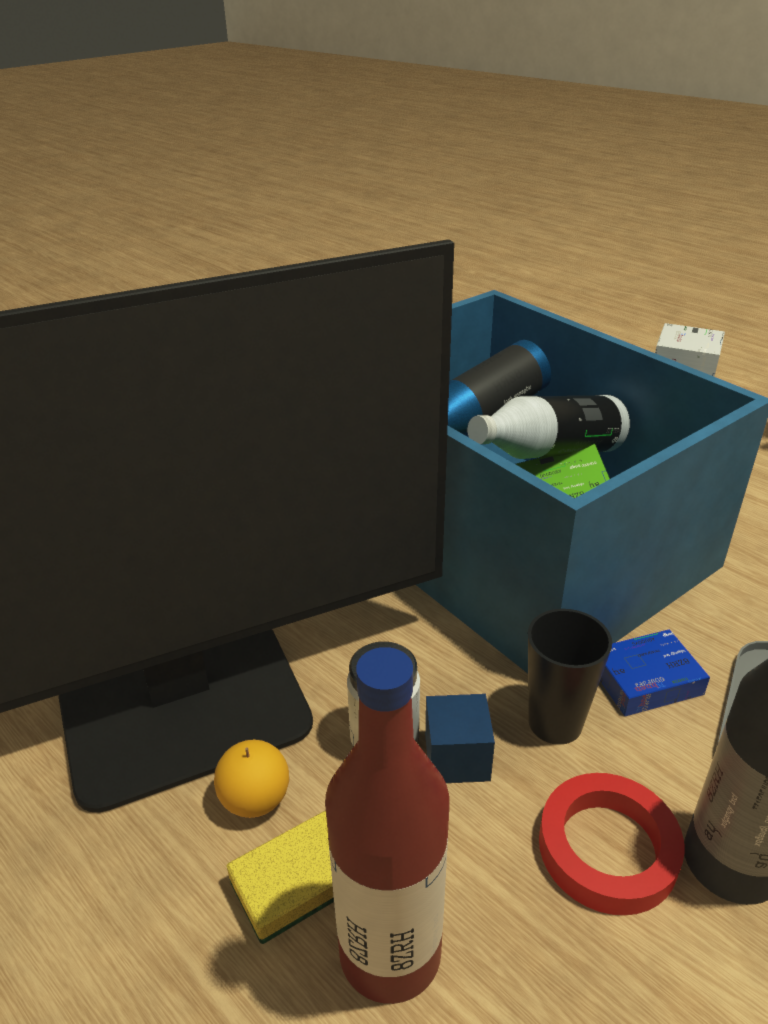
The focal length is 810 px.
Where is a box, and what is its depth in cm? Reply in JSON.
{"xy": [652, 673], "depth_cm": 78.7}
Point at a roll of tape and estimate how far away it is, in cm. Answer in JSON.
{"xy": [597, 882], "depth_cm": 62.0}
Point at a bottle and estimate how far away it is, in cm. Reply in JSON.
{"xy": [388, 841], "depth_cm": 46.4}
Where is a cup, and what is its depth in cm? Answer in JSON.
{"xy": [560, 683], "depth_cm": 69.5}
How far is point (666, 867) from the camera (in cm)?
62.9
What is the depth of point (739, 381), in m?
1.332
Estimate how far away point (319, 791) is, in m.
0.716
